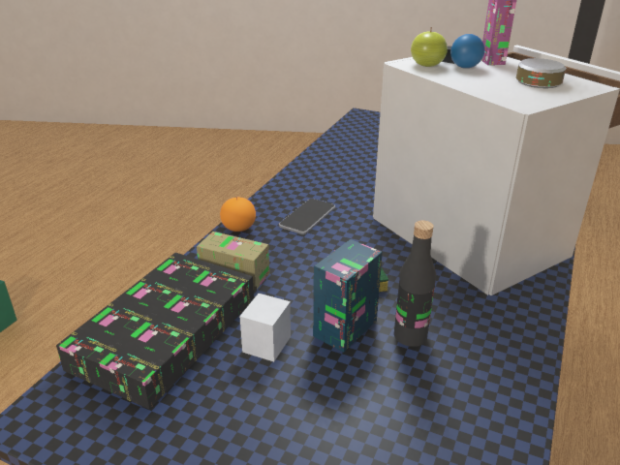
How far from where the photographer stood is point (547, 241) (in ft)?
3.912

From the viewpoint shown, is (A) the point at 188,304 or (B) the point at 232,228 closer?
(A) the point at 188,304

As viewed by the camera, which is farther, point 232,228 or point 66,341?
point 232,228

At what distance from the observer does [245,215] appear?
52.08 inches

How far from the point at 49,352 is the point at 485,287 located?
6.082 ft

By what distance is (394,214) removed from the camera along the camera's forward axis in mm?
1345

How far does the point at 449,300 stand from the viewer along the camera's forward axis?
3.763ft

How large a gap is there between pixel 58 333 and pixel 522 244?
6.512 feet

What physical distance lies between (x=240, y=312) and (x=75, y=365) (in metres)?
0.301

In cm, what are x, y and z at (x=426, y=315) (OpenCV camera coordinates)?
(20.0, 14.2, 100.6)

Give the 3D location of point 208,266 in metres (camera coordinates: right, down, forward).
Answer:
(-0.197, 0.067, 1.140)

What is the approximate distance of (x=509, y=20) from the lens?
3.856 feet

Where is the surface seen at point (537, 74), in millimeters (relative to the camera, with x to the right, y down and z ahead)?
(416, -290, 1076)

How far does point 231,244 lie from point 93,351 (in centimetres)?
34.9

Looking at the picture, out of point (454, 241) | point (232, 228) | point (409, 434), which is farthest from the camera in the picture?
point (232, 228)

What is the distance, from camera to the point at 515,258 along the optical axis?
3.774 feet

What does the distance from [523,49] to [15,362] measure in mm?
2104

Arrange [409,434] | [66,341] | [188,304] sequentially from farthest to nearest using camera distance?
[188,304] > [66,341] > [409,434]

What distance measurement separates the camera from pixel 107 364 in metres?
0.912

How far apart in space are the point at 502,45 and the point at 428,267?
1.768 ft

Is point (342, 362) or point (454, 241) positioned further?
point (454, 241)

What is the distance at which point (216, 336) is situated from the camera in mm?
1045

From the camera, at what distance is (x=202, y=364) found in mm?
994
